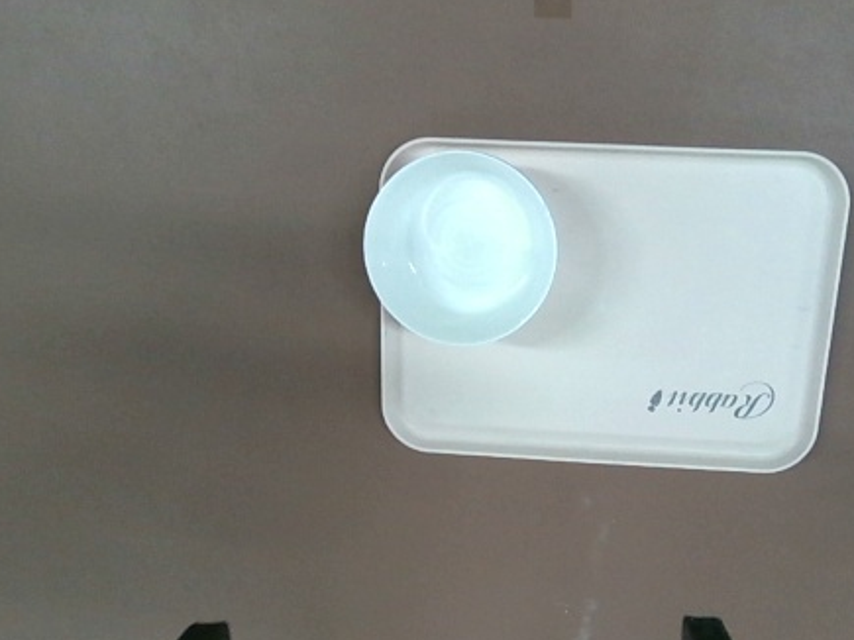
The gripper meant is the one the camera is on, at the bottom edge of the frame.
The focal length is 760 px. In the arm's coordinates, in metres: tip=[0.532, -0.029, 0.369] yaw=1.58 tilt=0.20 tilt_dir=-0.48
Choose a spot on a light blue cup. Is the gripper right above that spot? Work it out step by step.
Light blue cup: at (460, 250)
Where the gripper would land: (542, 307)
Offset right in the picture ≈ -0.055 m
Offset up in the picture ≈ 0.032 m
Picture right, in the arm's axes = (cos(yaw), sin(yaw)) = (cos(1.58), sin(1.58)) = (-0.009, 1.000)
Picture up, in the arm's axes = (-sin(yaw), cos(yaw)) = (-1.000, -0.009)
Move = offset right × picture right + offset up × picture up = -0.055 × (-0.009, 1.000) + 0.032 × (-1.000, -0.009) = (-0.032, -0.055) m
Target = tip + move = (0.532, -0.029) + (-0.032, -0.055) = (0.500, -0.084) m
Distance to move = √((-0.032)² + (-0.055)²) = 0.064 m
Lined up (within 0.02 m)? 0.064 ≥ 0.02, so no
